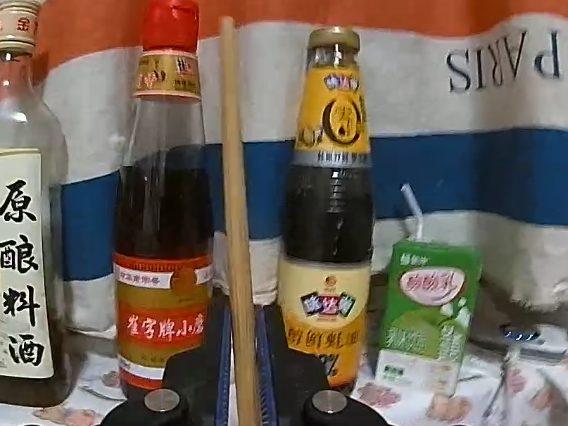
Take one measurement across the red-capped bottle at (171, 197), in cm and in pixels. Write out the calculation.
True size ≈ 5.6 cm
Opposite edges: (116, 196), (210, 198)
Size in pixels = sqrt((210 - 116)^2 + (198 - 196)^2) = 94 px
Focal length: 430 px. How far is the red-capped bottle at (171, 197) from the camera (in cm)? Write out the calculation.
Depth = focal length * true size / size in pixels = 430 * 5.6 / 94 = 25.6 cm
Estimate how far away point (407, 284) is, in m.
0.283
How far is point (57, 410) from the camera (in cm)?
23.4
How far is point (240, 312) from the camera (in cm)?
11.5
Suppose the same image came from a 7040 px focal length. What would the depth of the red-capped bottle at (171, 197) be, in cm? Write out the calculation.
Depth = focal length * true size / size in pixels = 7040 * 5.6 / 94 = 419.4 cm
